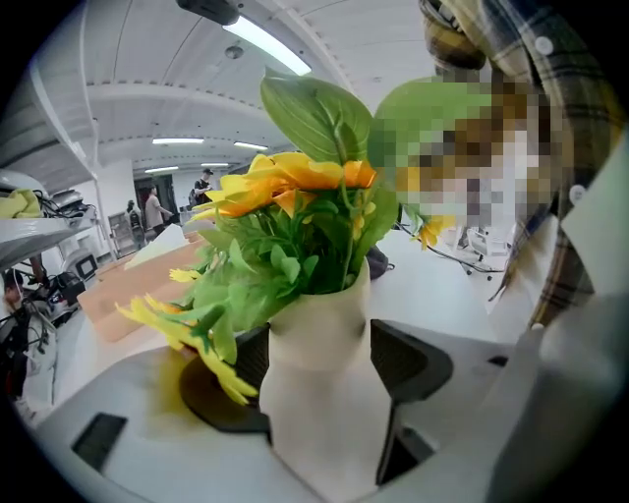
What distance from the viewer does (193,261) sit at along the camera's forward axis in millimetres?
185

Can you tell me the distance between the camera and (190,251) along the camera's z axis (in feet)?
0.59

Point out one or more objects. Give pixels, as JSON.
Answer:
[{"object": "white flower pot", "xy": [323, 393]}]

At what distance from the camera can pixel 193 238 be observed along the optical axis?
261 millimetres
